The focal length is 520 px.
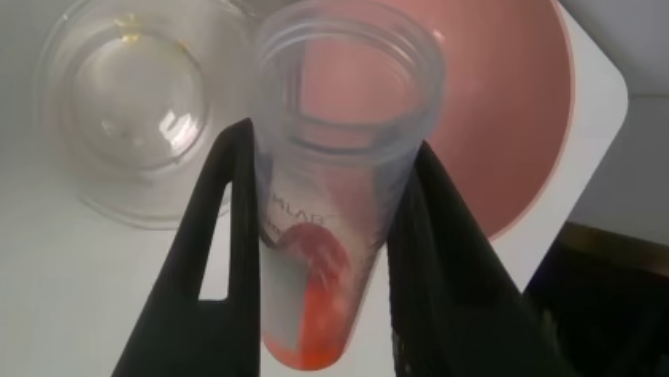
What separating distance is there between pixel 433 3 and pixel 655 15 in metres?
0.15

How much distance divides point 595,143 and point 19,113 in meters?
0.37

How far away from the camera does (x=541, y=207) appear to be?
374mm

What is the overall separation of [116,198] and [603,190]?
23.44 inches

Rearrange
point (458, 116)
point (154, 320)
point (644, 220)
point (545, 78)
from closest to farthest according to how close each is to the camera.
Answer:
1. point (154, 320)
2. point (545, 78)
3. point (458, 116)
4. point (644, 220)

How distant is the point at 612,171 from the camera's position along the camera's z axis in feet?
1.94

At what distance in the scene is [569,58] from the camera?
0.874 ft

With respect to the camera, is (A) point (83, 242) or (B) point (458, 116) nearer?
(A) point (83, 242)

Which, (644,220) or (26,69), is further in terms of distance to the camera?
(644,220)

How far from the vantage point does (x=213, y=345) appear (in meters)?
0.07

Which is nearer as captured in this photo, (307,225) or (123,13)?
(307,225)

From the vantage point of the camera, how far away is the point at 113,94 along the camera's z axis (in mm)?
241

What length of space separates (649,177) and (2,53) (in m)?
0.58

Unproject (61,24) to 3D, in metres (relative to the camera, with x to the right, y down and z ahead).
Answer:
(-0.129, -0.077, 0.227)

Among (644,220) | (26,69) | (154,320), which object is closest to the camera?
(154,320)

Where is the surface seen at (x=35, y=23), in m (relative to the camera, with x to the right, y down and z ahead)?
(-0.139, -0.077, 0.223)

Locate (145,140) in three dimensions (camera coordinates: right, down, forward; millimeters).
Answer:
(-96, -24, 251)

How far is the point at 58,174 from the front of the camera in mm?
237

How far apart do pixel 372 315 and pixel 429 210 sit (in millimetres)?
244

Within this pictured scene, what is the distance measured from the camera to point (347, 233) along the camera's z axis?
0.11 m

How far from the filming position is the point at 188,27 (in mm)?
254

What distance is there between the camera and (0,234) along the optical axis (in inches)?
9.06
